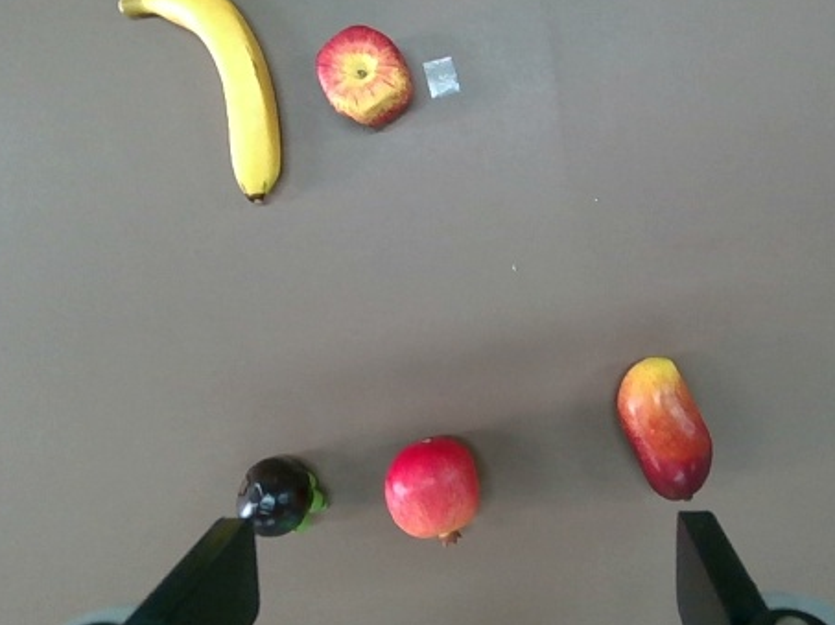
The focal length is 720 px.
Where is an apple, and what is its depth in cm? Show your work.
Location: (365, 76)
Edges: (341, 30), (387, 122)
Apparent size = √((387 − 341)² + (122 − 30)²) = 103 px
True size ≈ 7.5 cm
Distance = focal length × true size ÷ apparent size = 720 × 7.5 ÷ 103 = 52.4 cm
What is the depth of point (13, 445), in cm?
61.4
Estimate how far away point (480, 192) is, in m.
0.598
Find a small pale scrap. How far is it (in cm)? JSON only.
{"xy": [439, 72], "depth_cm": 58.6}
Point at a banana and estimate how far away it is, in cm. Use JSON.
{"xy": [185, 2], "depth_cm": 54.6}
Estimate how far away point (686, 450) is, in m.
0.572
